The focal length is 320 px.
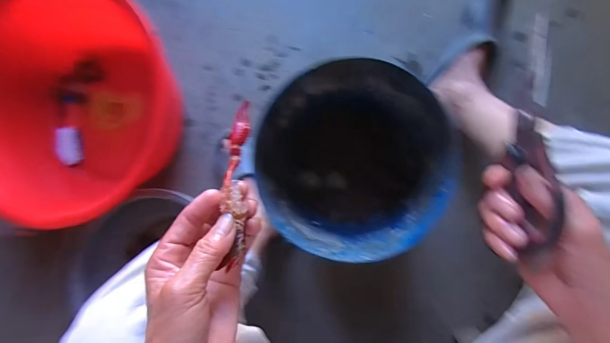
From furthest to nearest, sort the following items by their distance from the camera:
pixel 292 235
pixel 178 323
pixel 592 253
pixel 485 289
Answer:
1. pixel 485 289
2. pixel 292 235
3. pixel 592 253
4. pixel 178 323

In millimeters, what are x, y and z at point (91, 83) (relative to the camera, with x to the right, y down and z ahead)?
(-474, -196, 716)

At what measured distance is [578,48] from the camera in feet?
2.012

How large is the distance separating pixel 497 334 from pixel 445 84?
1.284 ft

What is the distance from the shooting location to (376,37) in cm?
65.7

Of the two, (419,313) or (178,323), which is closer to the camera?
(178,323)

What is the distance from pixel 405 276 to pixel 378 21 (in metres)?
0.514

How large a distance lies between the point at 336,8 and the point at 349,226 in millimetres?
449

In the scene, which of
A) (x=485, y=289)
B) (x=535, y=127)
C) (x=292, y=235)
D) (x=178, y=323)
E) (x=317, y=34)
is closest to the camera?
(x=178, y=323)

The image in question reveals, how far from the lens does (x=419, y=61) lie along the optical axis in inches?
25.18

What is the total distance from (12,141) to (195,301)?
0.776 m

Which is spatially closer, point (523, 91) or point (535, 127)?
point (535, 127)

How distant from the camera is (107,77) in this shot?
2.369 ft

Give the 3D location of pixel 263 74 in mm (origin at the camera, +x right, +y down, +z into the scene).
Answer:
(-90, -209, 697)

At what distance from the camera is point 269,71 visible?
69.5 centimetres

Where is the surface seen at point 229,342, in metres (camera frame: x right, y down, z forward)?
(-0.056, 0.126, 0.238)

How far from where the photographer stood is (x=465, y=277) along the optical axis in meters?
0.622

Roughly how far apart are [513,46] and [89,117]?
0.903 meters

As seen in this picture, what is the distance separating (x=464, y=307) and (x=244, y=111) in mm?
572

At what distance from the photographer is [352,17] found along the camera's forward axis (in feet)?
2.190

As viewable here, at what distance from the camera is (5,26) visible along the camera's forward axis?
2.291 ft

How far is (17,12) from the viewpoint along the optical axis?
716mm

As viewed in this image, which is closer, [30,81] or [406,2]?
[406,2]
